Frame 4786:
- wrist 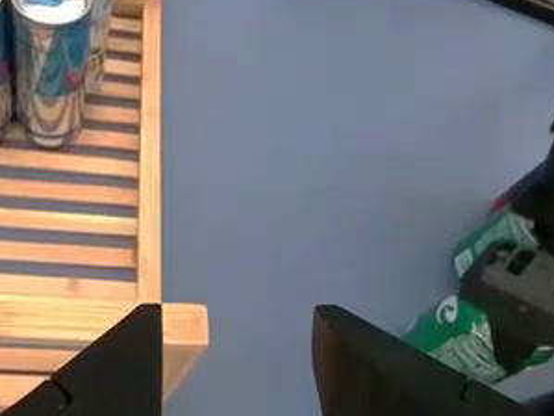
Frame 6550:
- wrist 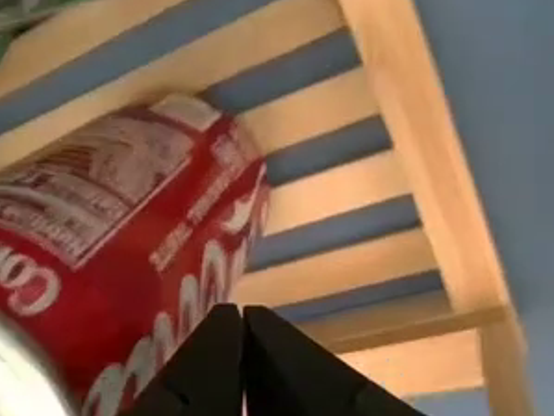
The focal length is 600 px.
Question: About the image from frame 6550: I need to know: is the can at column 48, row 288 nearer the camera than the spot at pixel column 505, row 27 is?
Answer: yep

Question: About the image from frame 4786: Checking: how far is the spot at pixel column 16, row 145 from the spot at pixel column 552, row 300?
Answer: Estimated: 15.2 inches.

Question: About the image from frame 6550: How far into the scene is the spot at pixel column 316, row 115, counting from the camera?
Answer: The spot at pixel column 316, row 115 sits about 7.6 inches away.

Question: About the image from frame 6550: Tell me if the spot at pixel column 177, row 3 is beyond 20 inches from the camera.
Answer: nope

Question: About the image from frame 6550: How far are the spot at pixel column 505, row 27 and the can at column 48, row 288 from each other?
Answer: Somewhere around 5.6 inches.

